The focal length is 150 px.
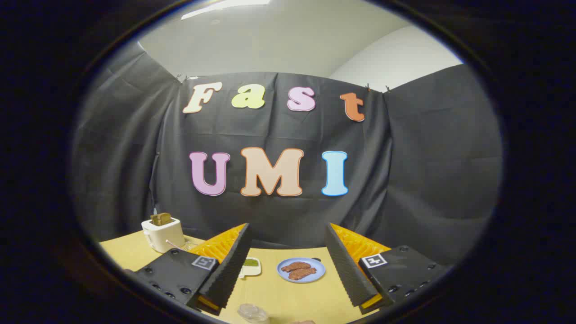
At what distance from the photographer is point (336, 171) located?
0.794m

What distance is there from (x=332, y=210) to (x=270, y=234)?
0.392m

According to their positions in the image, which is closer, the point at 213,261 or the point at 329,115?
the point at 213,261

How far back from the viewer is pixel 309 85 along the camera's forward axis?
2.815 ft

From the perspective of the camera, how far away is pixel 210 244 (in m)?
0.090

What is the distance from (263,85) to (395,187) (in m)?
1.151

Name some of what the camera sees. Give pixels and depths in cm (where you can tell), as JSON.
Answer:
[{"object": "table", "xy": [130, 252]}, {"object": "small dish", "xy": [250, 267], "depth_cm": 42.9}, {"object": "toaster", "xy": [163, 234]}]

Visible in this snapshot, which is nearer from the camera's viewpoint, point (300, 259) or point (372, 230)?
point (300, 259)

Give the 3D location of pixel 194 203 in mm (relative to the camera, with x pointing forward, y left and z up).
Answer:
(805, 642, -275)

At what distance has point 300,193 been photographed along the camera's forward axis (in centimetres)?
78.7

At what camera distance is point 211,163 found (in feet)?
2.695

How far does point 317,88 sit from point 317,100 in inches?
4.87

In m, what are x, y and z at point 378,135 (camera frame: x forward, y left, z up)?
(0.792, -0.548, 0.230)

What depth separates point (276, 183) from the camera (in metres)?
0.800

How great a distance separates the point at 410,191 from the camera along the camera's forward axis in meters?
0.603

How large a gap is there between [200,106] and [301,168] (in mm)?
899

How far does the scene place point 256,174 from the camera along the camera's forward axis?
80.0 centimetres

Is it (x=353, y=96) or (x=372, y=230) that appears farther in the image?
(x=353, y=96)
